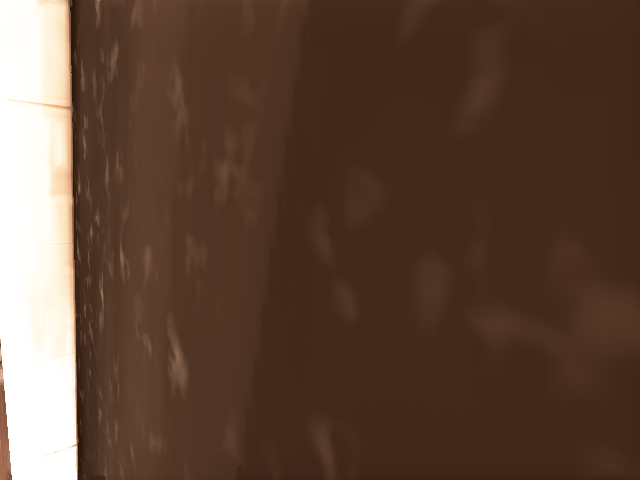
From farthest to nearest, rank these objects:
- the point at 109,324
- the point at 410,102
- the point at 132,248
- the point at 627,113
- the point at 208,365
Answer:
the point at 109,324
the point at 132,248
the point at 208,365
the point at 410,102
the point at 627,113

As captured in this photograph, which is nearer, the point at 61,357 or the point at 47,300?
the point at 47,300

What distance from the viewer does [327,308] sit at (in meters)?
0.192

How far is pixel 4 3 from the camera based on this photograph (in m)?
0.625

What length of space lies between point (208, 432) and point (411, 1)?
0.327 m

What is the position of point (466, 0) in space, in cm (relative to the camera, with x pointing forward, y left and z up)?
(12.8, -4.8, 7.9)

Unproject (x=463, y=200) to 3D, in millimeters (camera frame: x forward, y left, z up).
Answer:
(133, -49, 14)

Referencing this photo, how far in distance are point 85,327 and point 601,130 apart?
875 millimetres

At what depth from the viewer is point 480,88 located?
0.413ft

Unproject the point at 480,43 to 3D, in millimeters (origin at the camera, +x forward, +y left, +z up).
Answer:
(125, -52, 64)

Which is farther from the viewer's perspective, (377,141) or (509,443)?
(377,141)

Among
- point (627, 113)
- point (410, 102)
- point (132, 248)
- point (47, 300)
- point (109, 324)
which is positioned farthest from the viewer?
point (47, 300)

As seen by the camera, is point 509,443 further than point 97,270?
No

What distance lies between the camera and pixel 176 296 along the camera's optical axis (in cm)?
35.6

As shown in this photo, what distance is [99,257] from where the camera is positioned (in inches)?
24.23

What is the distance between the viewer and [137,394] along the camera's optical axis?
1.593 ft

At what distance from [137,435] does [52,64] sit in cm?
64.3

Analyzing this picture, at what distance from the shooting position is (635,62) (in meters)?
0.096

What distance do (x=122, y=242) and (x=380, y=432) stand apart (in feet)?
1.440

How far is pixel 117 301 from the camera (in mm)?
538

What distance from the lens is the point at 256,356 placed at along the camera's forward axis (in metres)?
0.249

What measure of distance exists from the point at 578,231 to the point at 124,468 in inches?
26.64

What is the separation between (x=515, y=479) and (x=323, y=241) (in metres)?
0.118
